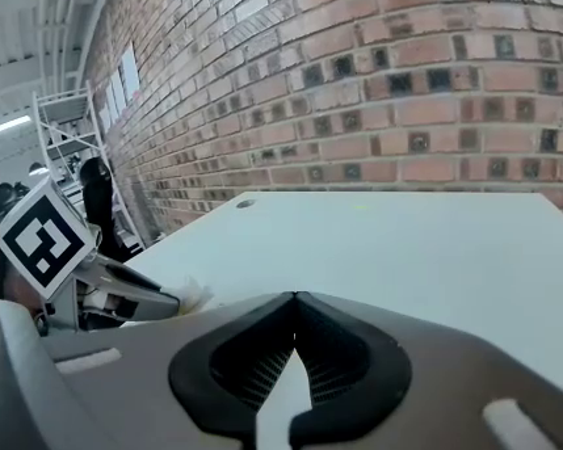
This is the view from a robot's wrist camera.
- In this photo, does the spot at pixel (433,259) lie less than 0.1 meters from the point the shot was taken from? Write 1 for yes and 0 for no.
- 0
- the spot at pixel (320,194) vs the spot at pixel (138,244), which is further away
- Comparing the spot at pixel (138,244) and the spot at pixel (320,194), the more distant object is the spot at pixel (138,244).
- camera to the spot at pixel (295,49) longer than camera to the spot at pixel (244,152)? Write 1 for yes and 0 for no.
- 0
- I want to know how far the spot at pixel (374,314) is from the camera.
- The spot at pixel (374,314) appears at a camera distance of 0.082 meters.
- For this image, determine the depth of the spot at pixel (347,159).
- From the look of it, the spot at pixel (347,159) is 0.427 meters from the camera.
